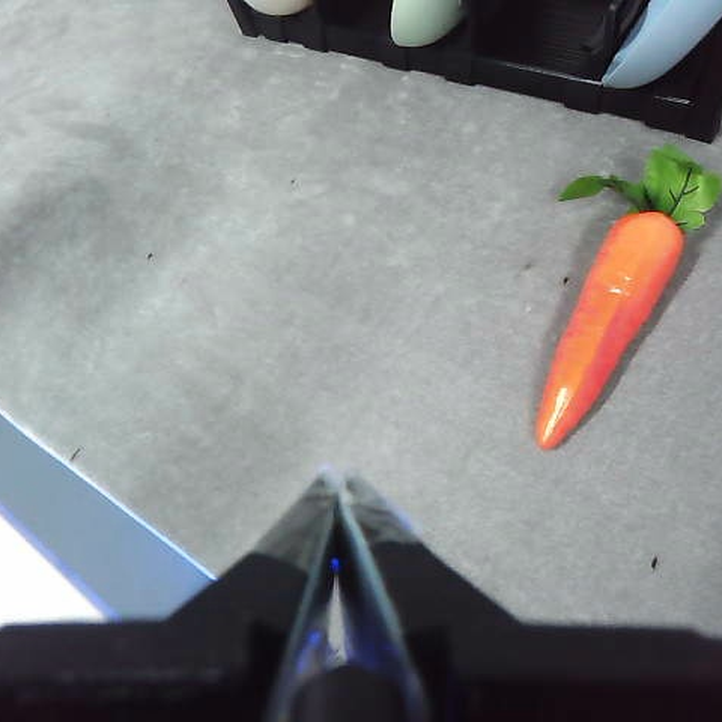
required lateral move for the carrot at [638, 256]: Right.
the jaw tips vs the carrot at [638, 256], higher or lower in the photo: Lower.
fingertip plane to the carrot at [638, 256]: 23.6 centimetres.
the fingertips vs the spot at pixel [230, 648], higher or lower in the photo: Higher.
